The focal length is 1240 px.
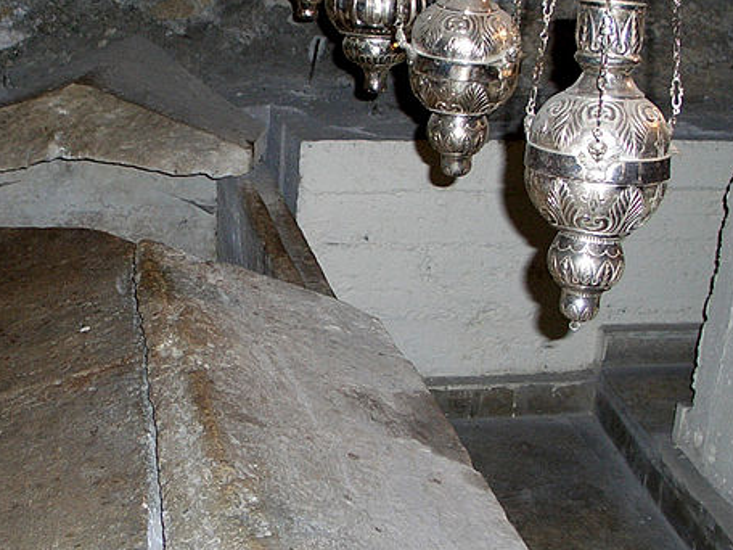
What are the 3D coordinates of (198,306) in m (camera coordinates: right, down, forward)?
(-0.32, 0.06, 2.32)

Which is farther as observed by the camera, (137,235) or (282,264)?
(137,235)

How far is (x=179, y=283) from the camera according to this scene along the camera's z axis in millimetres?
2402

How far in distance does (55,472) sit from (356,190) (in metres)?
1.88

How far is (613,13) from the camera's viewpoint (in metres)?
1.66

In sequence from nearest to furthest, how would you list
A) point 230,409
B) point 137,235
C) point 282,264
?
1. point 230,409
2. point 282,264
3. point 137,235

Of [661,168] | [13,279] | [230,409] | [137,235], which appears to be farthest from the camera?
[137,235]

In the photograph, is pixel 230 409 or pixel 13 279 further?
pixel 13 279

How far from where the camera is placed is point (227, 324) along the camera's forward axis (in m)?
2.29

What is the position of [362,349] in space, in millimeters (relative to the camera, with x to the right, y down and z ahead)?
(-10, 146, 2460)

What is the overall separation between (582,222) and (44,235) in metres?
1.44

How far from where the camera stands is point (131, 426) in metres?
2.00

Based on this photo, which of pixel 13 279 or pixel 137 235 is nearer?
pixel 13 279

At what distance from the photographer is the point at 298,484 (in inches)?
73.6

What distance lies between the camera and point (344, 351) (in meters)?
2.42

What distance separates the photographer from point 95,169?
3.58 meters

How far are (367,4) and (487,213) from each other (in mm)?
1600

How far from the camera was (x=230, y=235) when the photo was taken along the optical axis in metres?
3.60

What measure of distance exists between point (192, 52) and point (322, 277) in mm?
1397

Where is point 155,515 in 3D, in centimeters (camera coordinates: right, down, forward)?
(-31, 35, 181)

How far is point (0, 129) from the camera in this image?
312 centimetres

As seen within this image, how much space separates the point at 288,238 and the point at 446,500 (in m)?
1.29

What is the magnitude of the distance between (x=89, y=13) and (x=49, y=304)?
5.77 feet
